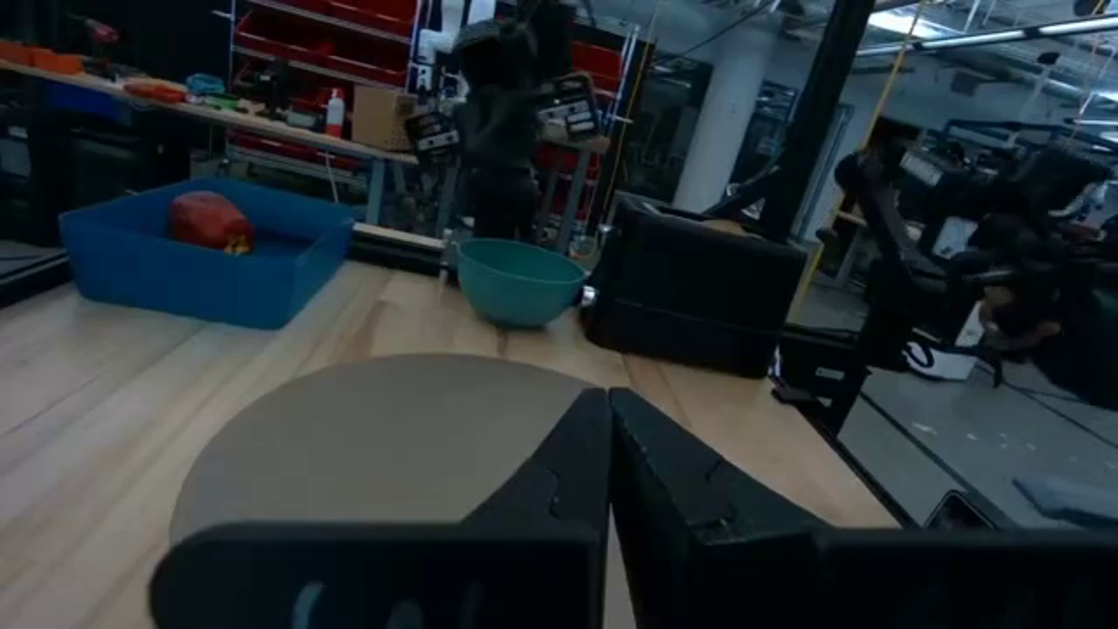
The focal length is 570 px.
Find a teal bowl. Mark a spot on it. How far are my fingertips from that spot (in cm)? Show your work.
Where the fingertips would meet: pixel (615, 418), depth ≈ 11.0 cm
Teal bowl: pixel (521, 282), depth ≈ 60.5 cm
Ahead = object depth - fingertip depth = 60.5 - 11.0 = 49.5 cm
Right of the fingertips ≈ -5.4 cm
Down from the fingertips ≈ -5.9 cm
Distance = √(ahead² + right² + down²) = √(49.5² + (-5.4)² + (-5.9)²) = 50.1 cm
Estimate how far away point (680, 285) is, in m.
0.64
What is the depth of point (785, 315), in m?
0.66
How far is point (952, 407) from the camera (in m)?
3.57
